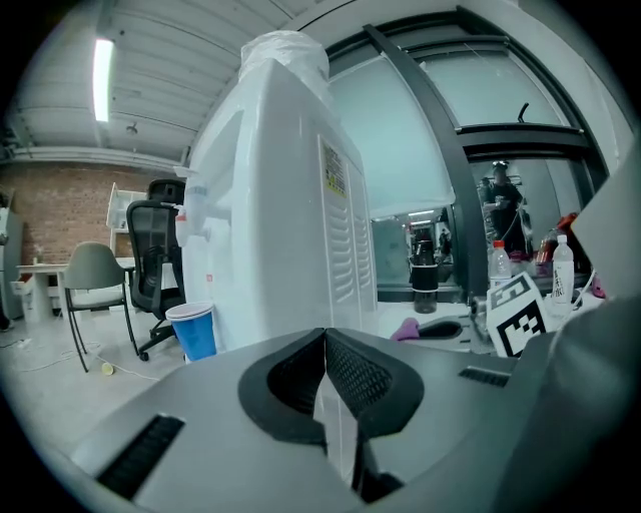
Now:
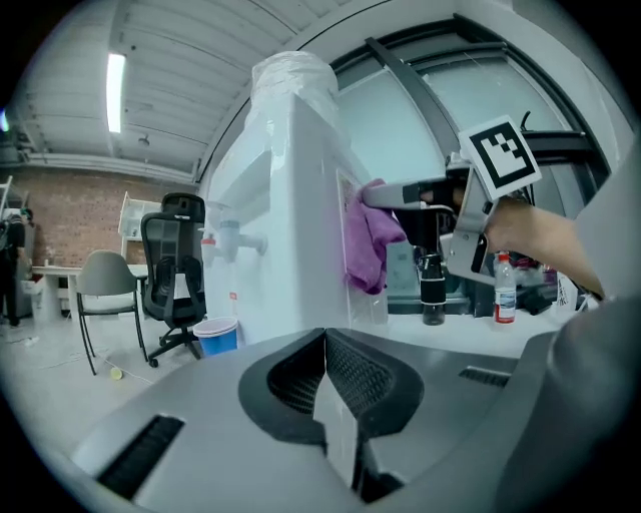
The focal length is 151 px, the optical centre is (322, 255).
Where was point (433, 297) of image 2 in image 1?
[424, 284]
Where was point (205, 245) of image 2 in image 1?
[179, 223]
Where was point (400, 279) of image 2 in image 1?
[391, 267]
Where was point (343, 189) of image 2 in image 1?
[325, 156]
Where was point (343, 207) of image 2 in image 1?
[324, 174]
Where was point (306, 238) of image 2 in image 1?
[273, 195]
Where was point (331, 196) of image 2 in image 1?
[309, 159]
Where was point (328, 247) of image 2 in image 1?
[302, 212]
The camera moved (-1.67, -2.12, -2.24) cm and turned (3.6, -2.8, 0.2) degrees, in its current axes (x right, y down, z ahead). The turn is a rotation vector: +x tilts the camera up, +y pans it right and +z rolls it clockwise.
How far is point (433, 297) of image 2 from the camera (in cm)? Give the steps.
Same point in image 1: (424, 284)
Lens distortion: too large to triangulate
Estimated depth: about 43.5 cm
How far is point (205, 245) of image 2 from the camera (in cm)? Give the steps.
Same point in image 1: (179, 223)
Lens distortion: too large to triangulate
Estimated depth: about 21.1 cm
